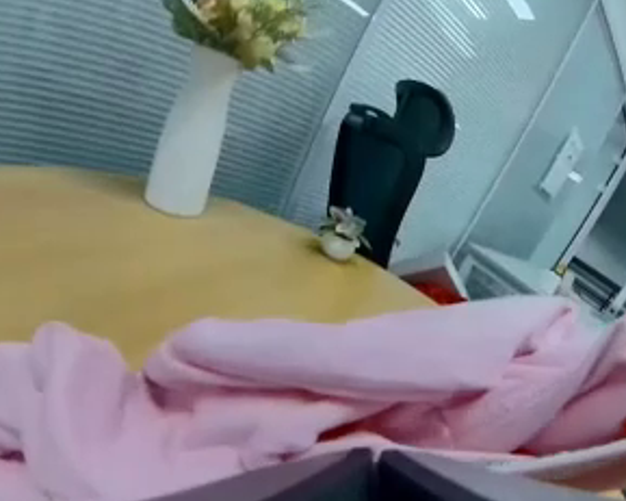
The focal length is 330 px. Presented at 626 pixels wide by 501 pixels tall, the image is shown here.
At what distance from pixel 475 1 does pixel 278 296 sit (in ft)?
4.52

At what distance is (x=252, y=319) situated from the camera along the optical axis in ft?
1.10

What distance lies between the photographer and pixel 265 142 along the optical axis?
1048 millimetres

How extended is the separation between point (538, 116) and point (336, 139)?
1295 mm

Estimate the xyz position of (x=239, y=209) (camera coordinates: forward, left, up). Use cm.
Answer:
(63.8, 14.2, 8.0)

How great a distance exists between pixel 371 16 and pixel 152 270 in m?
1.04

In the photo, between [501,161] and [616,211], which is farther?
[616,211]

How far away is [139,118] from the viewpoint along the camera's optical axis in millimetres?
858

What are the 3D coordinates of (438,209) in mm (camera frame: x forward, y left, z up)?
(1552, -619, 216)

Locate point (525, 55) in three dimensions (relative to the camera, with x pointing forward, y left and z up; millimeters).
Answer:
(1263, -969, 979)

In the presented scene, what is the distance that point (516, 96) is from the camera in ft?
4.53

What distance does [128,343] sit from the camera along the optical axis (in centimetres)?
24.3

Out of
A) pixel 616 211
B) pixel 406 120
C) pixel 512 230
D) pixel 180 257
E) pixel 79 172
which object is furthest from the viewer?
pixel 616 211

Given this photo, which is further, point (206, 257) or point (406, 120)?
point (406, 120)

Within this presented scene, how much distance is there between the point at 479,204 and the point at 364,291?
1.48 m

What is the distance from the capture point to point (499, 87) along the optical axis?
1.31m

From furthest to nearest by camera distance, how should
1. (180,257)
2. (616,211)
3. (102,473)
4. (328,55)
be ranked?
(616,211)
(328,55)
(180,257)
(102,473)

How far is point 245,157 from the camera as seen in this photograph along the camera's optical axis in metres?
1.05

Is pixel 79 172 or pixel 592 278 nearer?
pixel 79 172

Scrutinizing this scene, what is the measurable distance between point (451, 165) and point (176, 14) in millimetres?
1335

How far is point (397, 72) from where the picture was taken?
1090 mm

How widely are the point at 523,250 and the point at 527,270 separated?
0.89m

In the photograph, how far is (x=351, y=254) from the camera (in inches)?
23.47
